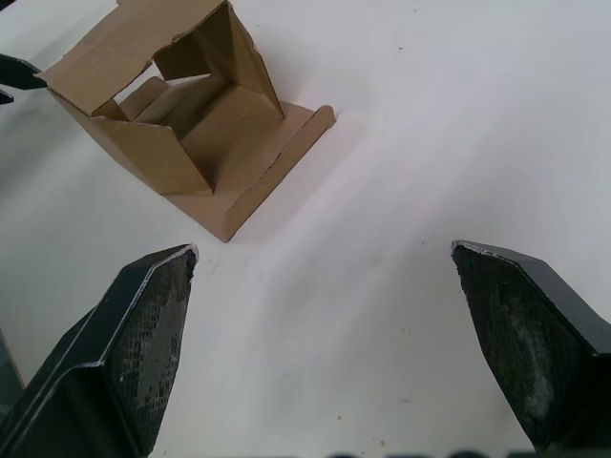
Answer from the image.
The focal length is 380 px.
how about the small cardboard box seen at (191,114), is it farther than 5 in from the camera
yes
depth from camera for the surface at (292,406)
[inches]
Somewhere near 5.4 in.
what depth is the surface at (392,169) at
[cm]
Depth: 18.0 cm.
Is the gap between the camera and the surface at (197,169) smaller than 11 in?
yes
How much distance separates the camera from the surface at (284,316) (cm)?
The camera is 15.8 cm from the surface at (284,316).
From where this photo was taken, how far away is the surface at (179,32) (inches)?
Maybe 7.3 in.
